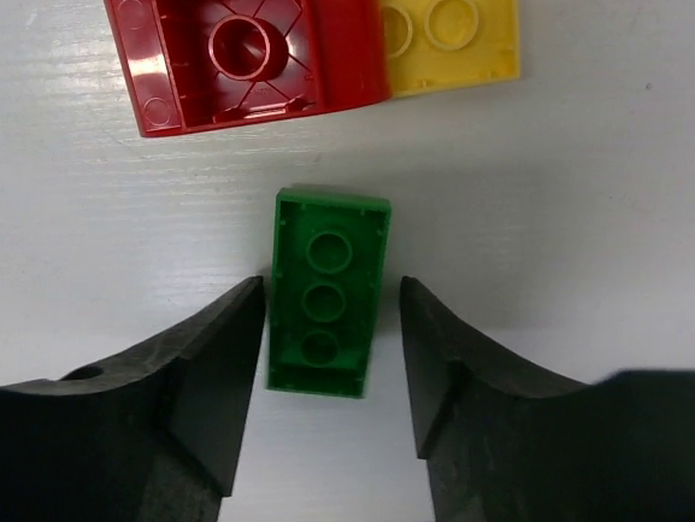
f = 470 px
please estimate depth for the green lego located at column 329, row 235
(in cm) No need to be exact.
13
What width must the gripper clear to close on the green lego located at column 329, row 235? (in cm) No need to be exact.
3
